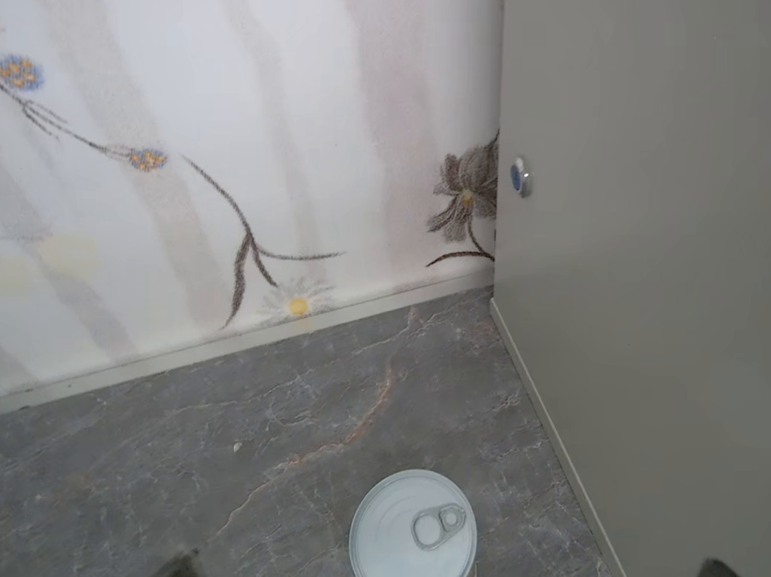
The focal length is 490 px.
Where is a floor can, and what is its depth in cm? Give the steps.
Location: (413, 544)
Edge pixels: (348, 555), (476, 555)
Span in pixels = 476 − 348 = 128 px
Physical span ≈ 7.4 cm
Depth = focal length × physical span ÷ span in pixels = 490 × 7.4 ÷ 128 = 28.3 cm
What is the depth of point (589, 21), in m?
0.211
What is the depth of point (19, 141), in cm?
34.2
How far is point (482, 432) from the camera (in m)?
0.398
